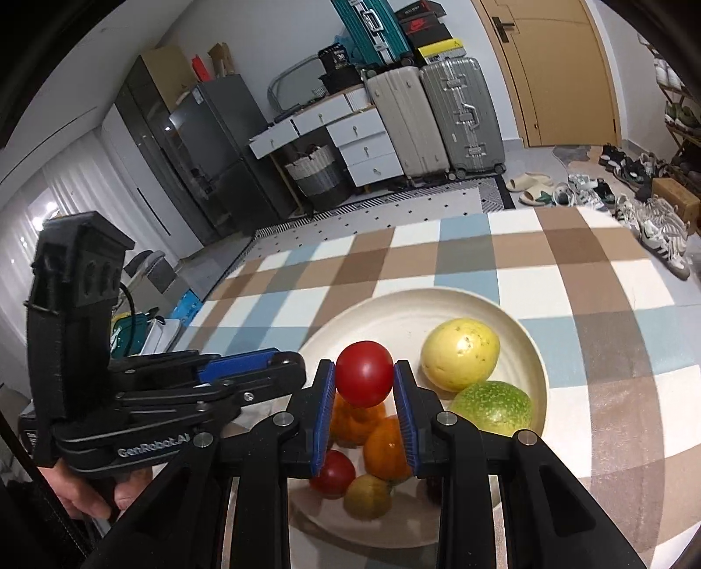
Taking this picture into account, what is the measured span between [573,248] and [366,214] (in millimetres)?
1395

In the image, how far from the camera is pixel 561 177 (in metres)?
1.060

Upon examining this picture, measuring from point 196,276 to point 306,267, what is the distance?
2.433 m

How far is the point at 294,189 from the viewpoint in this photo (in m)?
1.922

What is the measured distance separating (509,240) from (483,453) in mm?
261

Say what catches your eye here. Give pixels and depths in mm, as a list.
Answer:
- yellow fruit [460,353]: 145 mm
- red tomato [365,373]: 116 mm

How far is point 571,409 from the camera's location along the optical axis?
12.5 centimetres

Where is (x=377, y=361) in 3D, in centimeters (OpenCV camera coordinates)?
(0.6, 2.6, 12.0)

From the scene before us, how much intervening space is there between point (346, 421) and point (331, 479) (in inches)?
1.53

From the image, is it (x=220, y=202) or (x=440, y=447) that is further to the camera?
(x=220, y=202)

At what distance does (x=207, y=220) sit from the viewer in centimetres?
233.2

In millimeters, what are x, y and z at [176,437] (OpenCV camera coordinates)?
(-73, 52, 76)

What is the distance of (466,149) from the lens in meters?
1.264

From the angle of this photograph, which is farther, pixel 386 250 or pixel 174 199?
pixel 174 199

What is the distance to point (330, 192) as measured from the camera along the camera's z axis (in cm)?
175.6

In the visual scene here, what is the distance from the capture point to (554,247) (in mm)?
226

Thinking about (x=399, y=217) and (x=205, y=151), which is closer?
(x=399, y=217)

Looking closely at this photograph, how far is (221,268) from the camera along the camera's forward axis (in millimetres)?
2017
